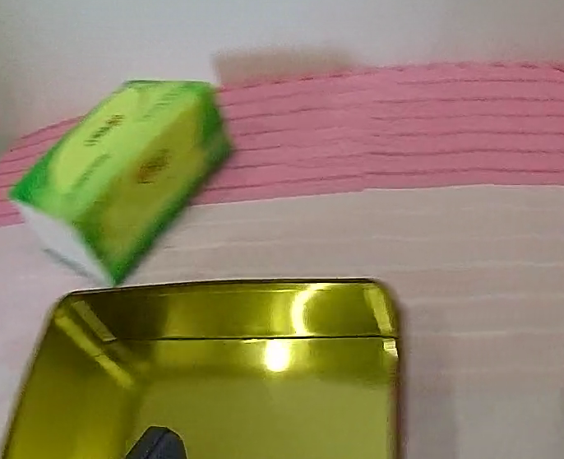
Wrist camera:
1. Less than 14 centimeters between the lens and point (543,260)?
no
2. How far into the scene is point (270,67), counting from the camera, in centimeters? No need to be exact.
43 centimeters or so.
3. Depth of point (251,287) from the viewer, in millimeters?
Roughly 216 millimeters.
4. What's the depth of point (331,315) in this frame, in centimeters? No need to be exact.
22 centimeters or so.
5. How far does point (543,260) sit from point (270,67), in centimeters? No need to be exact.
Around 29 centimeters.
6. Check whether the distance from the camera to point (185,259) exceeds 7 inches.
yes
